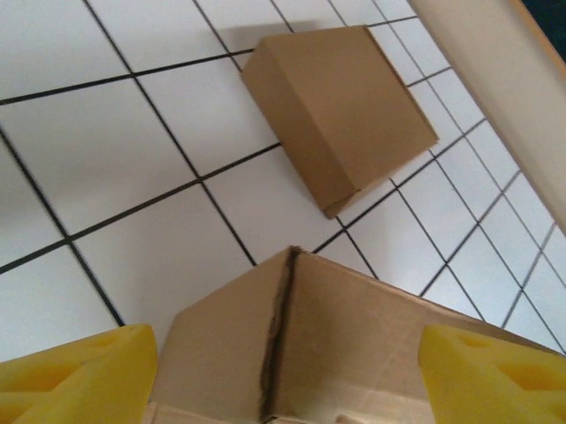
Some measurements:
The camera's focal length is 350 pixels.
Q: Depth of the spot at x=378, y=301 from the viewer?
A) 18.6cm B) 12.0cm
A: B) 12.0cm
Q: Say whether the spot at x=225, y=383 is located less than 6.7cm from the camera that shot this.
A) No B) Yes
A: A) No
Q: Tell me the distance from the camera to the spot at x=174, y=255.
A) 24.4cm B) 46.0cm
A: A) 24.4cm
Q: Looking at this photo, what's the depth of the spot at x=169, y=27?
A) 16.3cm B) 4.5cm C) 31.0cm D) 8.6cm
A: C) 31.0cm
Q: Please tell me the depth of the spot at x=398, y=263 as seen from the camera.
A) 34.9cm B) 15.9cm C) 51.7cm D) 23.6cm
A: A) 34.9cm
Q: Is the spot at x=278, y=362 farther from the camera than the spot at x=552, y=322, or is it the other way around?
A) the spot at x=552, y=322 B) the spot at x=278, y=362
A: A) the spot at x=552, y=322
